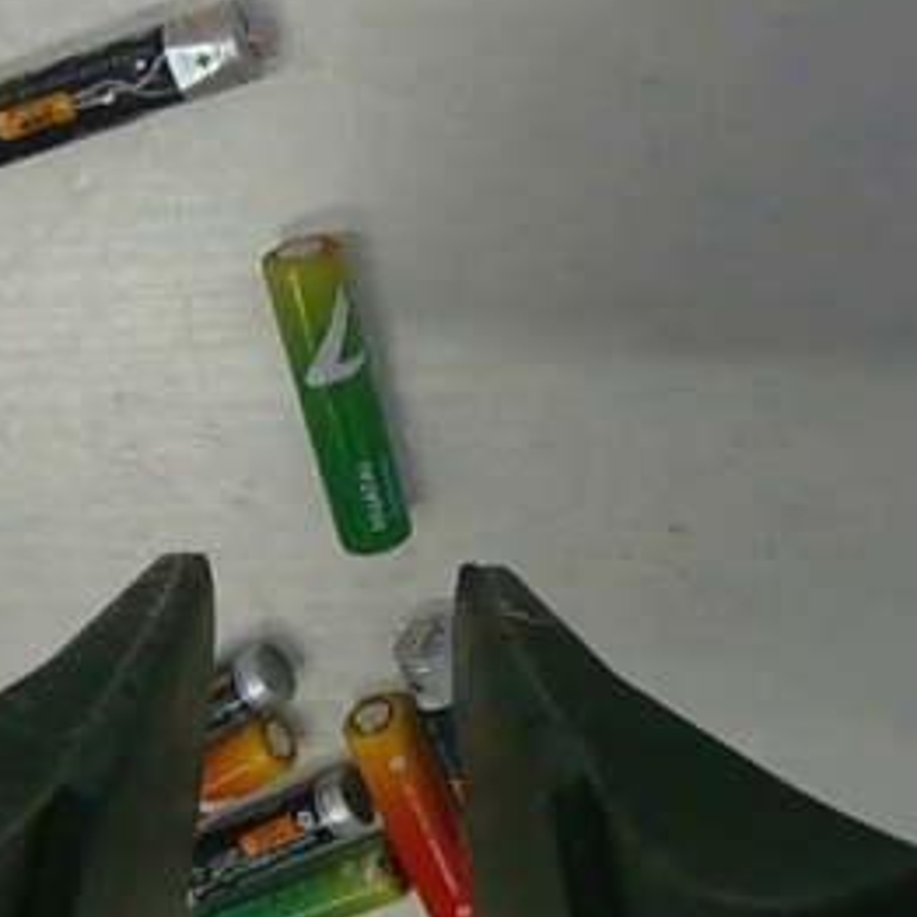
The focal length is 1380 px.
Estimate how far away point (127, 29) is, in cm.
16.7
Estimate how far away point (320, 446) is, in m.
0.181
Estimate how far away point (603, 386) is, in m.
0.181
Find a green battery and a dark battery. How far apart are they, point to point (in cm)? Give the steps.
Green battery: at (309, 281), depth ≈ 17.0 cm
Dark battery: at (194, 54), depth ≈ 15.9 cm
Gap across the image ≈ 2.8 cm
Depth gap = 17.0 - 15.9 = 1.1 cm
Straight-line distance = √(gap across the image² + depth gap²) = √(2.8² + 1.1²) = 3.0 cm
